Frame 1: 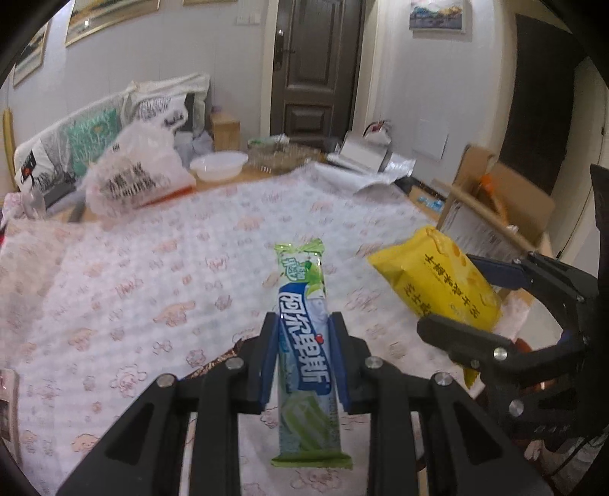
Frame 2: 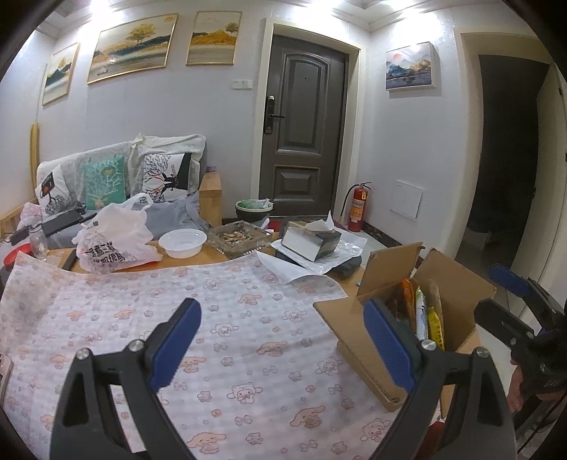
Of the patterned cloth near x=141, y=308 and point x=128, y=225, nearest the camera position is the patterned cloth near x=141, y=308.
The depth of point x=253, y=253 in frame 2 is 55.3cm.
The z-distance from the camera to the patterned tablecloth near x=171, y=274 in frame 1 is 25.8cm.
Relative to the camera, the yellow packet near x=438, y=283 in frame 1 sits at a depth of 12.0cm.
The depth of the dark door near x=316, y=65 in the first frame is 155.4cm.
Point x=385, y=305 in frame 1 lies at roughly 25.1cm from the camera.
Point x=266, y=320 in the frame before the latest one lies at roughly 11.3cm from the camera.
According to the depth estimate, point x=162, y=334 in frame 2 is 7.6cm from the camera.
